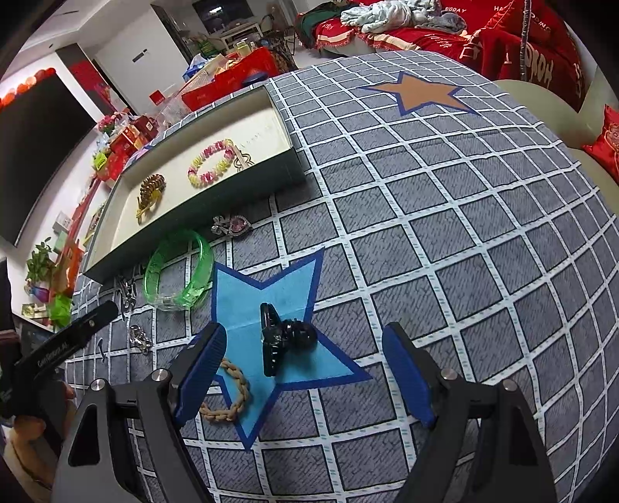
Query: Tell me by how much the heart brooch at <231, 225> is farther from the camera than the grey checked cloth at <445, 240>.
Result: 50 mm
Query: Looking at this photo, what's the depth of the surface at <342, 80>?
Result: 279 mm
Query: How far does the heart brooch at <231, 225> sit from the shallow tray at <201, 217>?
Result: 34 mm
Query: Which one is more in the foreground, the shallow tray at <201, 217> or the surface at <262, 113>?
Result: the shallow tray at <201, 217>
Query: Of the surface at <102, 302> and the surface at <217, 415>, which is a longer way from the camera?
Result: the surface at <102, 302>
Query: Quick one: the surface at <267, 460> nearer the lens than the surface at <249, 130>? (yes/no)
Result: yes
Query: Does the surface at <391, 390> lie beyond 70 mm of the camera? (yes/no)
Result: yes
Query: dist the grey checked cloth at <445, 240> to the surface at <391, 390>?
Result: 97 mm
